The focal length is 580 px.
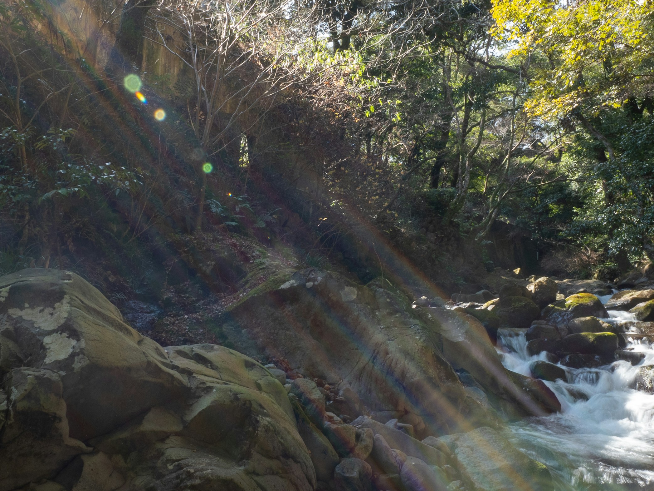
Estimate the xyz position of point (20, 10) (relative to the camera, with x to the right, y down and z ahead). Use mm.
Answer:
(-4858, -3695, 9037)

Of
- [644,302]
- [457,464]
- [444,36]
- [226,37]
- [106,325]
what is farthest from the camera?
[444,36]

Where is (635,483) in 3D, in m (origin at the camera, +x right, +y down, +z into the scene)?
(3.46, 2.69, 6.59)

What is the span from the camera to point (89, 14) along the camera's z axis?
1054cm

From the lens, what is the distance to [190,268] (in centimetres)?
909

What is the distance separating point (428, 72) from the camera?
19.3 m

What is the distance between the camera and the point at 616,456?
25.2ft

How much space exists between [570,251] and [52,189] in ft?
80.7

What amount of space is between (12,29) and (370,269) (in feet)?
28.2

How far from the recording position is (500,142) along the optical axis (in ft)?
79.0

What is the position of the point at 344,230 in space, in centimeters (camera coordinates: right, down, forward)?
(36, -33, 1330)

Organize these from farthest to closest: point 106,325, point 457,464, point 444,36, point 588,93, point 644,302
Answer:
point 444,36
point 644,302
point 588,93
point 457,464
point 106,325

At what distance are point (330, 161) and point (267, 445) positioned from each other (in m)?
9.02

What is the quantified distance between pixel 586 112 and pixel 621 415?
7486mm

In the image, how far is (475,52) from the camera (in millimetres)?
20732

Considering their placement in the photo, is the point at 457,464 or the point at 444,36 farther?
the point at 444,36

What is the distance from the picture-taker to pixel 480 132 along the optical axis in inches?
844

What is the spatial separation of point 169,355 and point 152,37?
306 inches

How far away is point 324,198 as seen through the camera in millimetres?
13002

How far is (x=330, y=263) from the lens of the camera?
12798mm

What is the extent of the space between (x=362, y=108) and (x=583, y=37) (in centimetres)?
470

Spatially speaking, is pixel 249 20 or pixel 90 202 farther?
pixel 249 20
